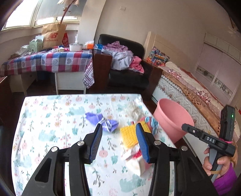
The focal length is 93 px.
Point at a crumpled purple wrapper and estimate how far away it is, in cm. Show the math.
Pixel: (104, 122)
Opposite edges: (85, 114), (116, 128)
Size in the image = √((116 - 85)² + (128 - 114)²) = 34 px
Real size ≈ 10.2 cm
Distance from the camera = focal length × real size / size in the image = 93 × 10.2 / 34 = 27.9 cm
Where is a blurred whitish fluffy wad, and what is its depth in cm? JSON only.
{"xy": [134, 110], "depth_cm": 31.7}
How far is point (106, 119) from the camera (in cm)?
29.7
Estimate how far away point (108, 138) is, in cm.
24.5
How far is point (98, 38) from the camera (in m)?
1.225
